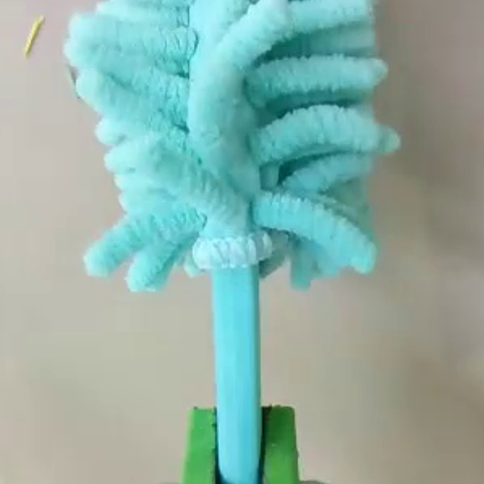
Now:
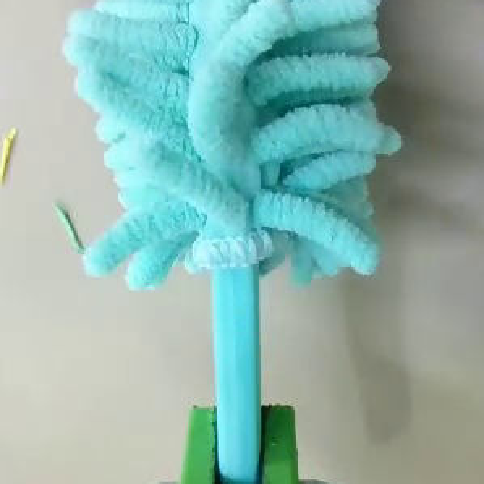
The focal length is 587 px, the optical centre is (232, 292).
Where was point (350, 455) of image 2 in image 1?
hidden
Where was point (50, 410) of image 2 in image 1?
[38, 239]
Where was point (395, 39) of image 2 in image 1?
out of view
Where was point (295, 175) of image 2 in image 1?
moved
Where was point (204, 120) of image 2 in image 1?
moved
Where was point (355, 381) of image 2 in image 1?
hidden
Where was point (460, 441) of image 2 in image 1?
hidden
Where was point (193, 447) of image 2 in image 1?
on the gripper
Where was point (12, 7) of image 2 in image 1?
out of view
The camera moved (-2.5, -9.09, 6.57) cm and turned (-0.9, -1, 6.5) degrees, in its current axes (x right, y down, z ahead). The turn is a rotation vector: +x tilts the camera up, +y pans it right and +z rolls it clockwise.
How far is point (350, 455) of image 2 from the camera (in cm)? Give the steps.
Match in image 1: hidden, so can't triangulate
Depth by eye ≈ 21.4 cm
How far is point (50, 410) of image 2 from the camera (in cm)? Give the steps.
Match in image 1: (38, 239)
Lens distortion: too large to triangulate
Depth by eye ≈ 30.7 cm
